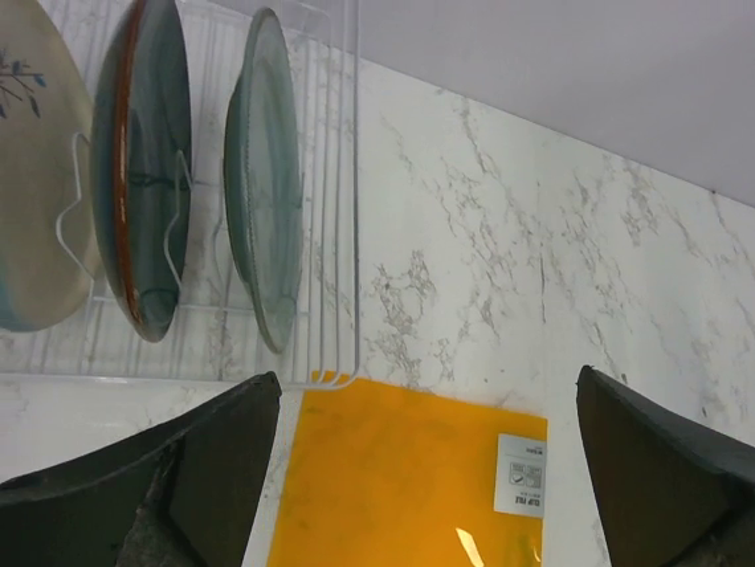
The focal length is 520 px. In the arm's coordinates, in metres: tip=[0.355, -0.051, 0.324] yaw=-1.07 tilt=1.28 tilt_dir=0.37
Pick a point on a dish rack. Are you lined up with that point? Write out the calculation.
Dish rack: at (213, 343)
Spot straight below the gripper: (273, 472)
Offset right in the image: about -0.059 m
Offset up in the image: about 0.100 m
Image right, in the arm's axes = (cos(yaw), sin(yaw)) = (cos(-1.07), sin(-1.07)) = (0.480, -0.877)
Image up, in the arm's axes = (-sin(yaw), cos(yaw)) = (0.877, 0.480)
Move = offset right * image right + offset up * image up = -0.059 * (0.480, -0.877) + 0.100 * (0.877, 0.480) = (0.059, 0.100) m
New position = tip + move = (0.355, -0.051) + (0.059, 0.100) = (0.414, 0.049) m
Distance to move = sqrt(0.059^2 + 0.100^2) = 0.116 m
Lined up (within 0.02 m)? 0.116 >= 0.02, so no
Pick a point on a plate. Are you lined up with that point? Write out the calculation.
Plate: at (45, 102)
Spot straight below the gripper: (273, 472)
Offset right in the image: about -0.176 m
Offset up in the image: about 0.205 m
Image right, in the arm's axes = (cos(yaw), sin(yaw)) = (cos(-1.07), sin(-1.07)) = (0.480, -0.877)
Image up, in the arm's axes = (-sin(yaw), cos(yaw)) = (0.877, 0.480)
Move = offset right * image right + offset up * image up = -0.176 * (0.480, -0.877) + 0.205 * (0.877, 0.480) = (0.095, 0.253) m
New position = tip + move = (0.355, -0.051) + (0.095, 0.253) = (0.450, 0.202) m
Distance to move = sqrt(0.095^2 + 0.253^2) = 0.270 m
Lined up (within 0.02 m)? 0.270 >= 0.02, so no
